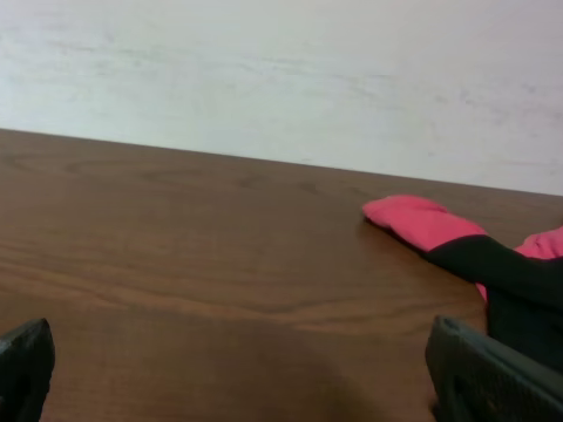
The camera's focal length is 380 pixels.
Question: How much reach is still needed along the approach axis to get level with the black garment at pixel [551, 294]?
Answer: 0.223 meters

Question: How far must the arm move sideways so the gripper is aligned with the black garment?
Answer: right by 0.299 meters

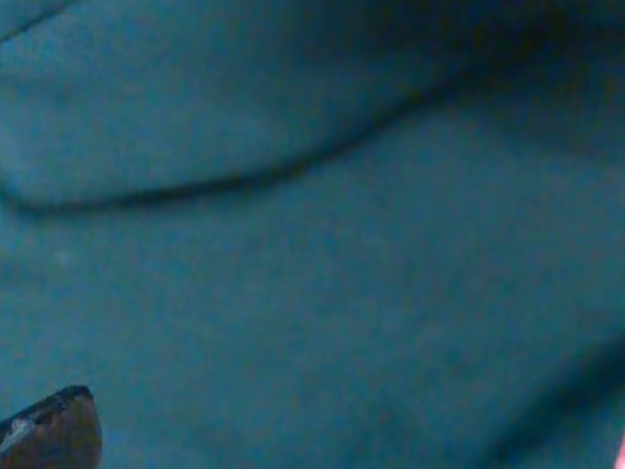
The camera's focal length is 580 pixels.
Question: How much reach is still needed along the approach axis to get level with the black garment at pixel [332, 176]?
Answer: 0.144 meters

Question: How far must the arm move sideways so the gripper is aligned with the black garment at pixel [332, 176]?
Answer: left by 0.020 meters

